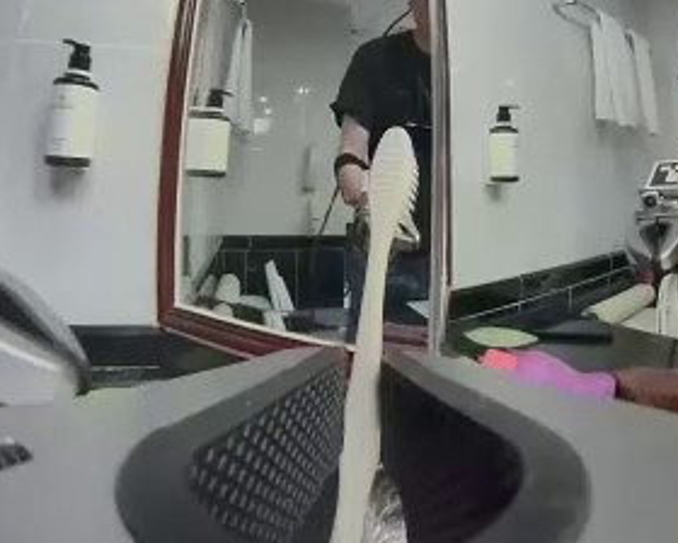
Say how much deeper pixel [533, 316] sits than pixel [44, 73]. Answer: 0.478 m.
How far does pixel [296, 238] lie from the point of view of this shot? Answer: 1.699 m.
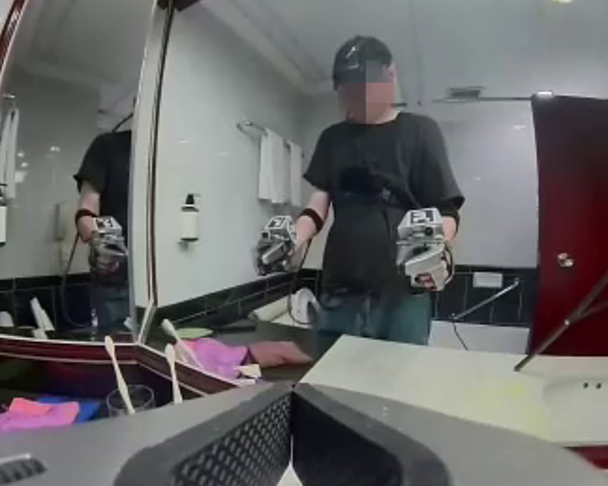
How far does the brushes seen at [121, 383] lie from the point of view of this shot? Answer: 0.400 m.
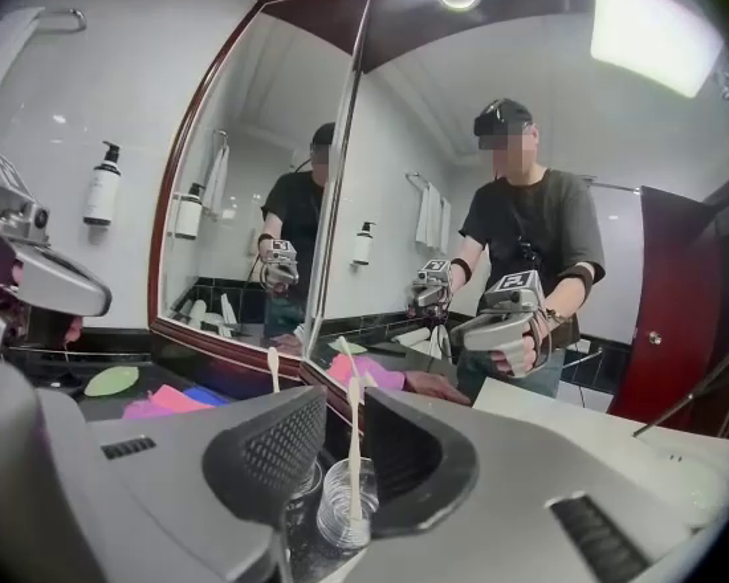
How far does pixel [338, 293] lie from the point of view of this shot? Answer: 0.751 m.
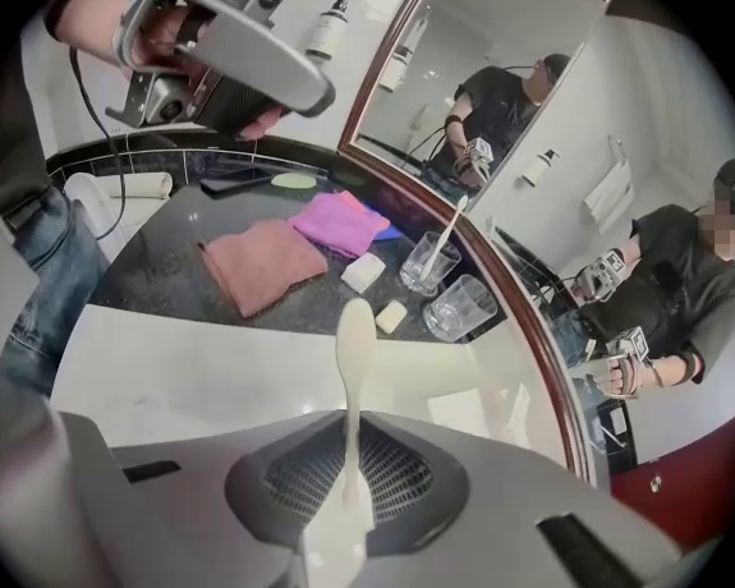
How far does pixel [192, 364] lie from the point of view of this shot? Answer: 0.144 m.
